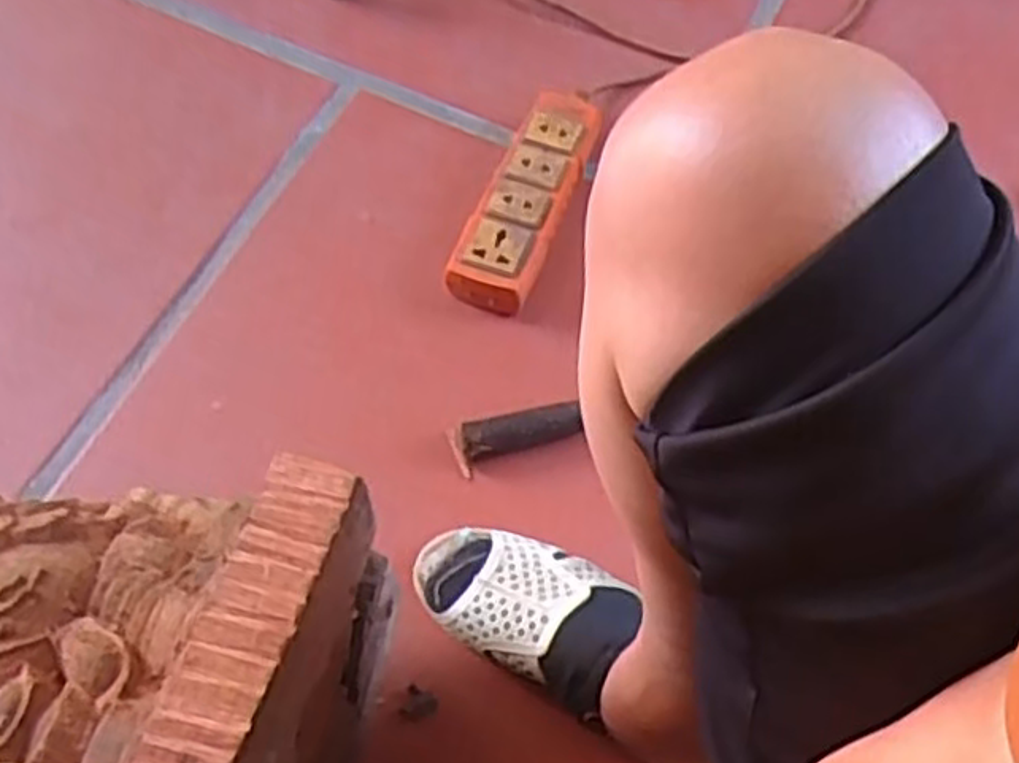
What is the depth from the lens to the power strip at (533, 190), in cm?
80.6
